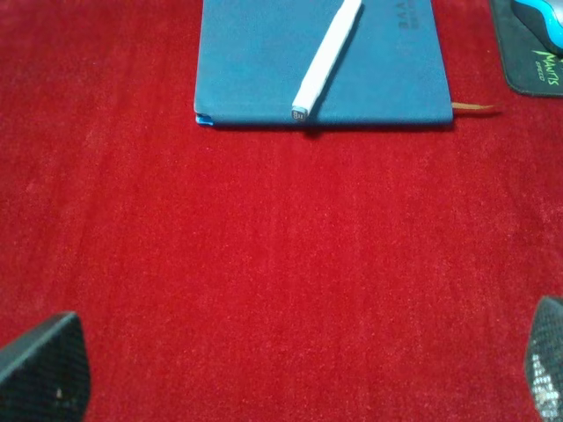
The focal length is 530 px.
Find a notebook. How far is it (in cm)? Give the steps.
Pixel: (255, 61)
Opposite edges: (198, 63), (442, 63)
Apparent size = 442 - 198 = 244 px
True size ~ 21.0 cm
Distance = focal length * true size / apparent size = 530 * 21.0 / 244 = 45.6 cm
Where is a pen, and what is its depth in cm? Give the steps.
Pixel: (326, 55)
Opposite edges: (315, 53), (334, 63)
Apparent size = sqrt((334 - 315)**2 + (63 - 53)**2) = 21 px
True size ~ 1.8 cm
Distance = focal length * true size / apparent size = 530 * 1.8 / 21 = 45.4 cm
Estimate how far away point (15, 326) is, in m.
0.357
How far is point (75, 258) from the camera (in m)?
0.383
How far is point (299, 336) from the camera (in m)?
0.356
